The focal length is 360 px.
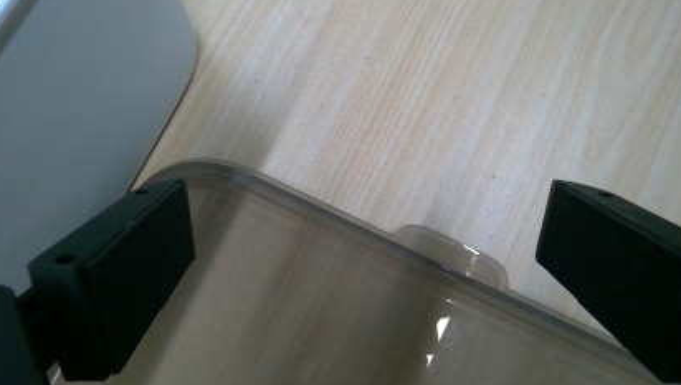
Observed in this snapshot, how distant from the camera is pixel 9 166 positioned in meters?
0.085

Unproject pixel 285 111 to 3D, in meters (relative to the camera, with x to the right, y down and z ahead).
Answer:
(-0.023, -0.033, 0.147)

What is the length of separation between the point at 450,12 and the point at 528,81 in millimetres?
44

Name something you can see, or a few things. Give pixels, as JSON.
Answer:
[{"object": "clear lid", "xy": [321, 323]}]

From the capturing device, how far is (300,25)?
0.154m

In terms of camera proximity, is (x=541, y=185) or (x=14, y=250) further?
(x=541, y=185)

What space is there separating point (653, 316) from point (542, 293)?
0.073 metres

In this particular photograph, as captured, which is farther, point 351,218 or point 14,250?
point 351,218

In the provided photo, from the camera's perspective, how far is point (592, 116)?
145mm

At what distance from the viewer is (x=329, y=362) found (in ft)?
0.423

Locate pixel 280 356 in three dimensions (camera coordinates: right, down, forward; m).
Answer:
(-0.022, 0.059, 0.130)

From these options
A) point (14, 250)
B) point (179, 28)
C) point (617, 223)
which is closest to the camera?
point (617, 223)

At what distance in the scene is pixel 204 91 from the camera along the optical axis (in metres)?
0.149

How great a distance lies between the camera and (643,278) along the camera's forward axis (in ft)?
0.214

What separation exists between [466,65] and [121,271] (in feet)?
0.469

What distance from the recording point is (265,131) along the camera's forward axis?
5.73 inches

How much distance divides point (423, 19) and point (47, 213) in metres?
0.154

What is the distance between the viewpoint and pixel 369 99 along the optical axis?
14.7 centimetres
